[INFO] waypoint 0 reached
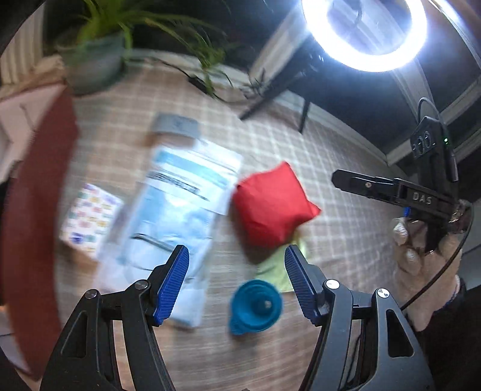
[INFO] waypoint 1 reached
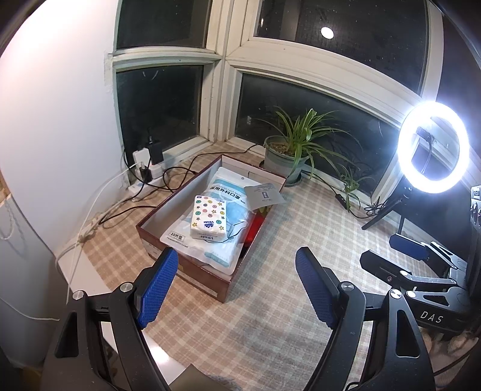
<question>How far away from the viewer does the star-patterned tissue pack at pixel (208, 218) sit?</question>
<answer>276 millimeters</answer>
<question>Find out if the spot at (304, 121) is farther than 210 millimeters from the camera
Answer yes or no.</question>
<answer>Yes</answer>
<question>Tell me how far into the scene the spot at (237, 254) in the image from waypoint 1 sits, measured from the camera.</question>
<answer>287 millimeters</answer>
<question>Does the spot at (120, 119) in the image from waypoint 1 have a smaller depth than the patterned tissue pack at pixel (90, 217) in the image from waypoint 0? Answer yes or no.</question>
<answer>No</answer>
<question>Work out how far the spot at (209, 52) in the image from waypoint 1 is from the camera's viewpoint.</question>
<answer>487 millimeters</answer>
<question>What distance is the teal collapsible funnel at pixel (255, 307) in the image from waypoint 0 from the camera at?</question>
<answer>203 millimeters</answer>
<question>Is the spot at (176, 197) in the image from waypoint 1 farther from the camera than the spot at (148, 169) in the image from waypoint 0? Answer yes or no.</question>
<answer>Yes</answer>
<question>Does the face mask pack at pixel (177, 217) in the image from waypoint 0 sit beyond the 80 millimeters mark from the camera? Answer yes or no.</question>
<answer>Yes</answer>
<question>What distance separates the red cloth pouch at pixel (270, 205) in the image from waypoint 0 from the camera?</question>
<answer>228 millimeters</answer>
